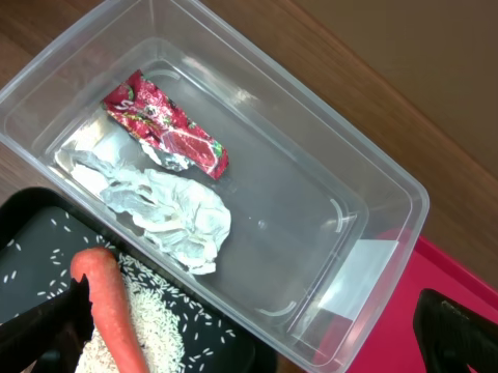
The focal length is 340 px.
> Quick check: width of the red wrapper at <139, 105>? Round it. Tell me briefly.
Somewhere near 0.05 metres.
> Need to know how long the red wrapper at <139, 105> is before moving on. Round it. Tell me briefly.
Around 0.14 metres, longest side.
